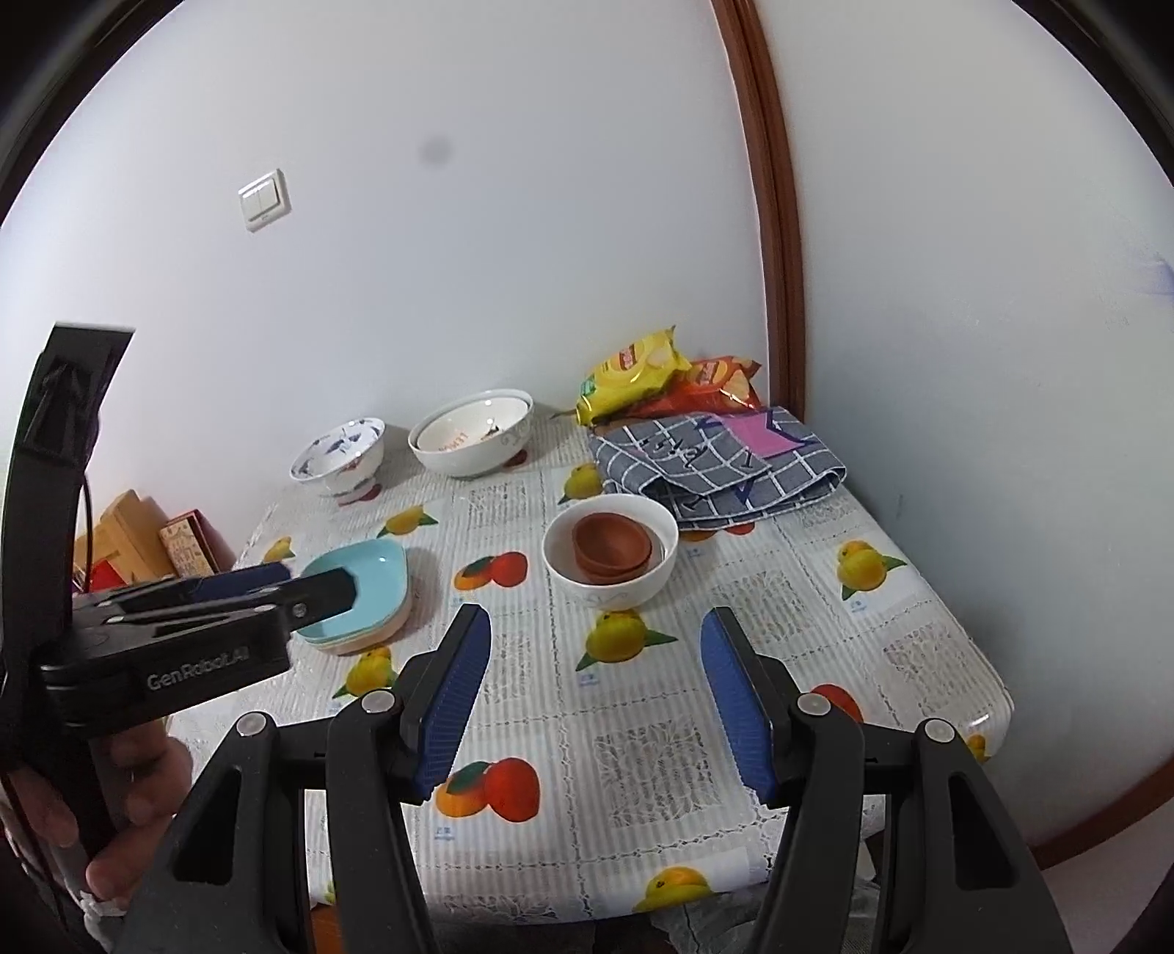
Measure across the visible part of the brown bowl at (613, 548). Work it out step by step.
Real size ≈ 7.2 cm
Edge pixels: (574, 552), (651, 540)
Size in the image = √((651 − 574)² + (552 − 540)²) = 78 px
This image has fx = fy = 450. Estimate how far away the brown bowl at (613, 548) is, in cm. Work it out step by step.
Distance from the camera = focal length × real size / size in the image = 450 × 7.2 / 78 = 41.5 cm
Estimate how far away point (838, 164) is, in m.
0.420
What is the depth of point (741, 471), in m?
0.492
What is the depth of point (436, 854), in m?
0.238
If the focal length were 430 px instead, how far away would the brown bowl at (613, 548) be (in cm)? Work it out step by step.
Distance from the camera = focal length × real size / size in the image = 430 × 7.2 / 78 = 39.7 cm
